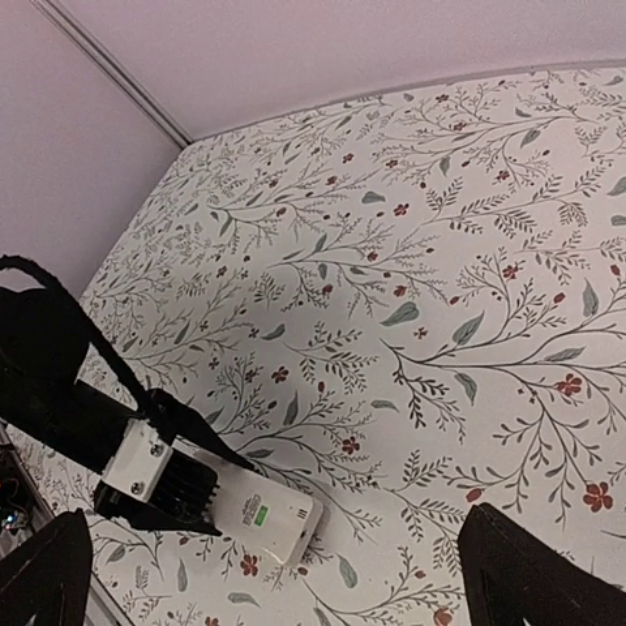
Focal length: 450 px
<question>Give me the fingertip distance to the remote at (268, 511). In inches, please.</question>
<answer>9.1 inches</answer>
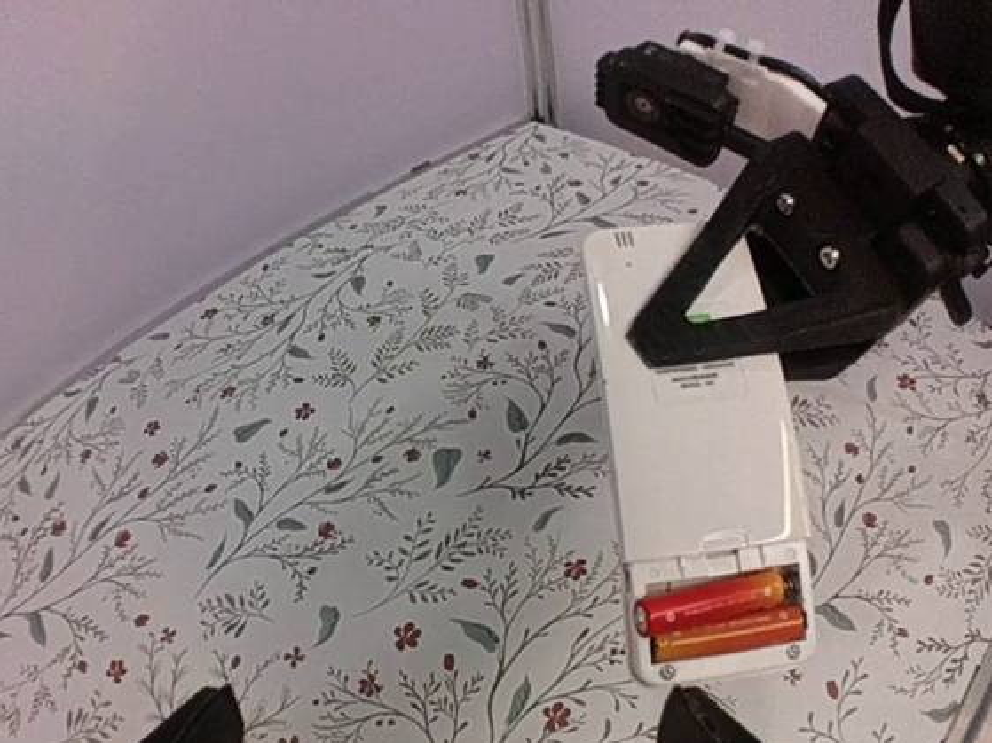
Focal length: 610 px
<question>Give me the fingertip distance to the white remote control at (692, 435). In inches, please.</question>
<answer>4.1 inches</answer>
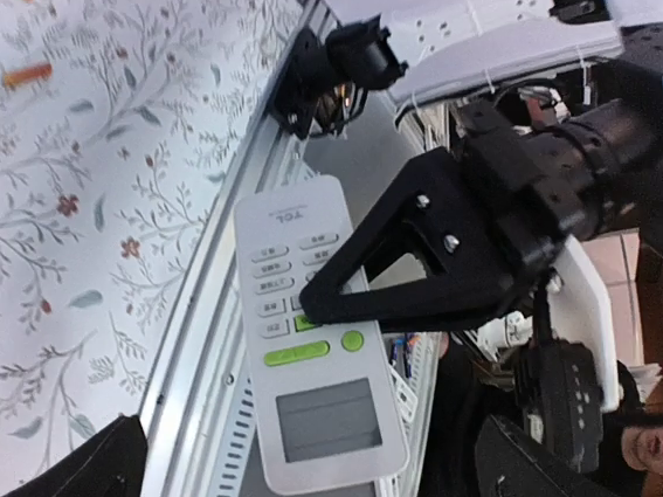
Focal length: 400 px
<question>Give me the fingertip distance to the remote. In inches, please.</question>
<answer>2.5 inches</answer>
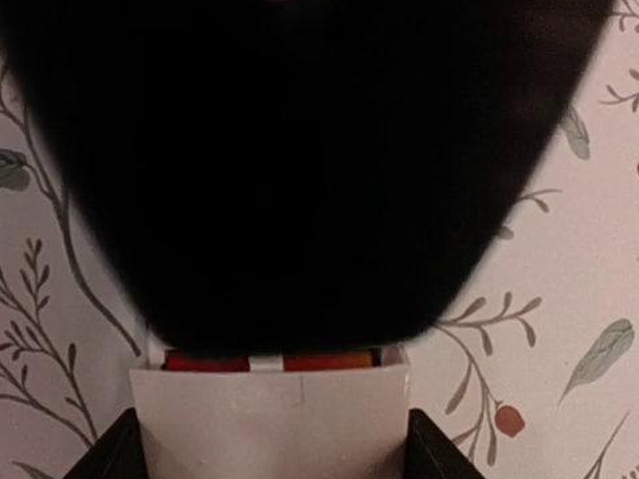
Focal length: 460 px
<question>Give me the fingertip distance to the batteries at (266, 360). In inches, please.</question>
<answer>0.9 inches</answer>
